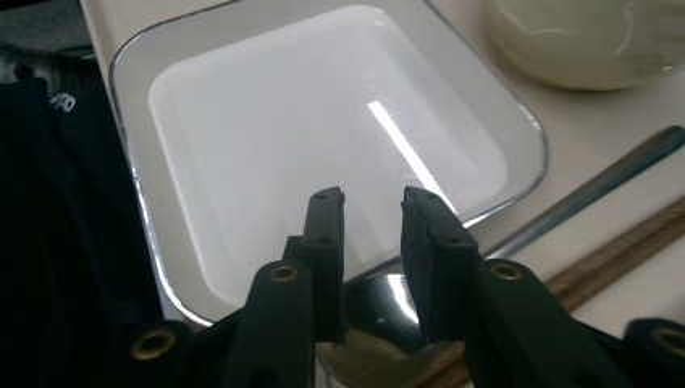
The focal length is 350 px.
Depth estimate for the metal spoon at <596, 185>, please. Measure in cm. No need to be exact. Number only.
15
Please tell me the depth of the spot at <414, 25> as seen from the camera. Measure in cm. No need to be exact. Number only.
19
Please estimate how far the spot at <178, 29> lies from the metal spoon at <596, 185>. Measure in cm. No need to be exact. Number only.
21
How much is the distance from the spot at <281, 86> to the spot at <256, 20>? Measure in cm. No need to be exact. Number only.
4
So how far is the spot at <304, 23> from the spot at <181, 55>? Measure in cm. No need to be exact. Number only.
7
Is the spot at <256, 20> out past 29 cm from the camera? Yes or no?
no
What distance separates the spot at <414, 25> from the spot at <296, 39>? Measure in cm. No need to be exact. Number only.
6
